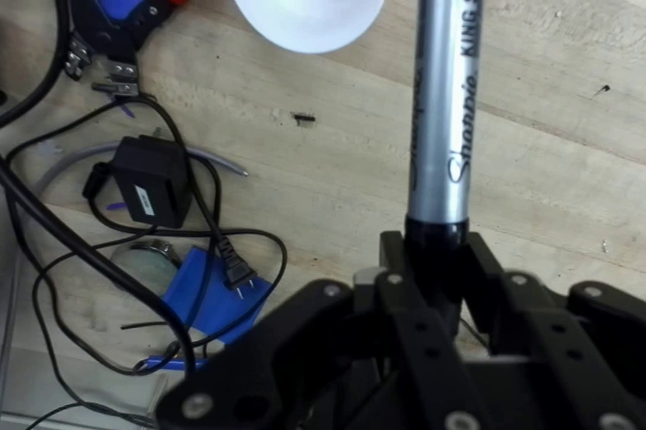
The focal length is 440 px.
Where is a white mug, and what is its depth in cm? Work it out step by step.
Position in the image: (309, 25)
Edges: (252, 26), (369, 26)
Span in pixels = 369 - 252 = 117 px
Actual span ≈ 5.5 cm
Depth = focal length * actual span / span in pixels = 440 * 5.5 / 117 = 20.7 cm
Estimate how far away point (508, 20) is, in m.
0.280
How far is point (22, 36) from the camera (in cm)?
28.6
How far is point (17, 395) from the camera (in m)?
0.423
